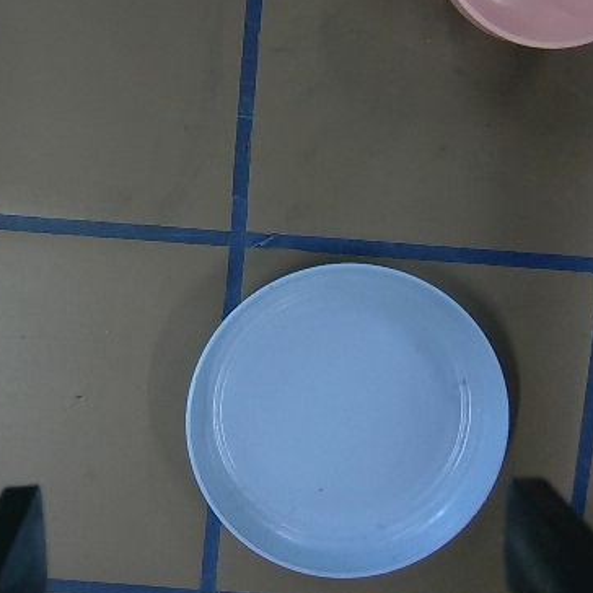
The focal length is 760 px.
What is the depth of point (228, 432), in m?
0.492
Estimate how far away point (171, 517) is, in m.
0.503
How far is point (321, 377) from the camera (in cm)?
49.1
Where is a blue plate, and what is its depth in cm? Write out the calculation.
Pixel: (346, 419)
Edges: (186, 421), (510, 421)
Apparent size = 510 - 186 = 324 px
True size: about 20.4 cm
Distance from the camera = focal length * true size / apparent size = 760 * 20.4 / 324 = 47.9 cm
